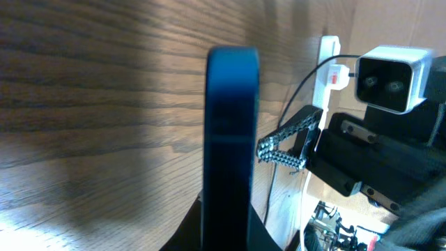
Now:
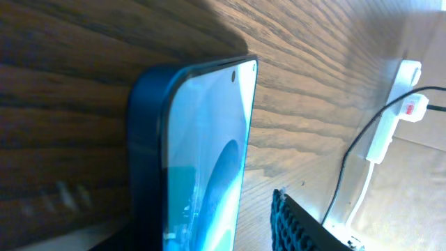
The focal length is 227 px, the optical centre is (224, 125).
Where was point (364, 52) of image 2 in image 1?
[268, 32]
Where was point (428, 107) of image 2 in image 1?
[349, 74]
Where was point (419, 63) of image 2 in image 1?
[336, 37]
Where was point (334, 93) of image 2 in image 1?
hidden
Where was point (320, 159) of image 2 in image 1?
hidden
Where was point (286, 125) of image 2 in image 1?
[186, 104]
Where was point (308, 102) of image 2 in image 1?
hidden
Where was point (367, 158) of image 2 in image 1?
hidden
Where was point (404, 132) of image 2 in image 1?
[346, 102]
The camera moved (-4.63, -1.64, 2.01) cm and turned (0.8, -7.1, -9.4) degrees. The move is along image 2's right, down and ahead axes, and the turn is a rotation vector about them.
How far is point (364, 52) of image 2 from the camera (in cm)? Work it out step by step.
Same point in image 1: (268, 32)
Lens distortion: small
Corrected for the turn = (268, 32) rotated by (-0.8, 7.1, 9.4) degrees = (313, 43)
Disparity in x = 313 - 364 = -51 px
Pixels from centre = 313 - 224 = 89 px
Depth = (focal length * move right - pixels from centre * move ahead) / disparity = (227 * (-4.63) - 89 * 2.01) / (-51) = (-1051.01 - 178.89) / (-51) = -1229.9 / (-51) = 24.1 cm
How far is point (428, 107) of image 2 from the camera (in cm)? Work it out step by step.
Same point in image 1: (349, 74)
Lens distortion: small
Corrected for the turn = (349, 74) rotated by (-0.8, 7.1, 9.4) degrees = (395, 98)
Disparity in x = 395 - 428 = -33 px
Pixels from centre = 395 - 224 = 171 px
Depth = (focal length * move right - pixels from centre * move ahead) / disparity = (227 * (-4.63) - 171 * 2.01) / (-33) = (-1051.01 - 343.71) / (-33) = -1394.72 / (-33) = 42.3 cm
